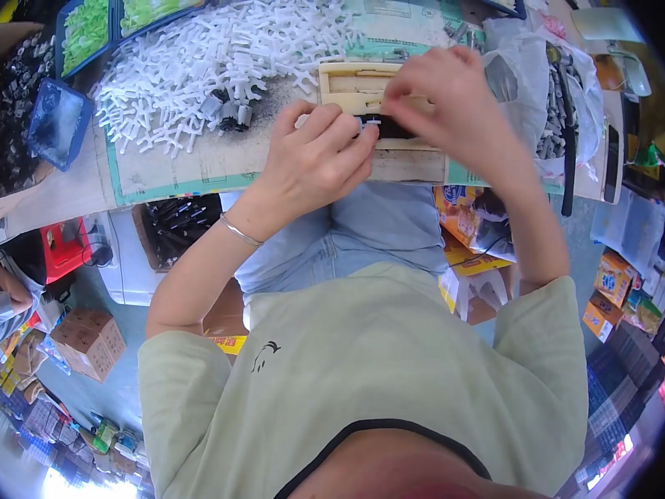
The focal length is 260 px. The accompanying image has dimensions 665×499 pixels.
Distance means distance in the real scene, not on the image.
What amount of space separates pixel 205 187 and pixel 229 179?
0.03 meters

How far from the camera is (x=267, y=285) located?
0.39 meters

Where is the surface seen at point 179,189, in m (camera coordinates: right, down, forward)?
(-0.177, -0.070, 0.254)

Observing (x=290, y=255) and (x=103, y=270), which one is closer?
(x=290, y=255)

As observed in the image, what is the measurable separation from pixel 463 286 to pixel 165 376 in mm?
793

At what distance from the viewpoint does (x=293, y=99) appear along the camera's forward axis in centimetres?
22.6

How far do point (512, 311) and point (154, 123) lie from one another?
0.46 meters

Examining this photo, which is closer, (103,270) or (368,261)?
(368,261)

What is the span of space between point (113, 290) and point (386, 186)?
106.1 cm

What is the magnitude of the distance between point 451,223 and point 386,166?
606 millimetres

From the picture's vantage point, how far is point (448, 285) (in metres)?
0.72

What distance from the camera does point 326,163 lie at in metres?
0.19

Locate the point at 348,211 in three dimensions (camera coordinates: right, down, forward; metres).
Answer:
(0.023, -0.053, 0.355)

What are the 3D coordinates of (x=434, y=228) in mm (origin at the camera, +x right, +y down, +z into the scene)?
(159, -33, 376)

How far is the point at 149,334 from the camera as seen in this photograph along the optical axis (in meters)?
0.24

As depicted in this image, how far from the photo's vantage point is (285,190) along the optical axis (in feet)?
0.70

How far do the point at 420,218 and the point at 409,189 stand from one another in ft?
0.18

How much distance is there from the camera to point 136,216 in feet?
1.77

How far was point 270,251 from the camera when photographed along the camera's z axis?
35.2 centimetres

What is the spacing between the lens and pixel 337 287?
0.910ft
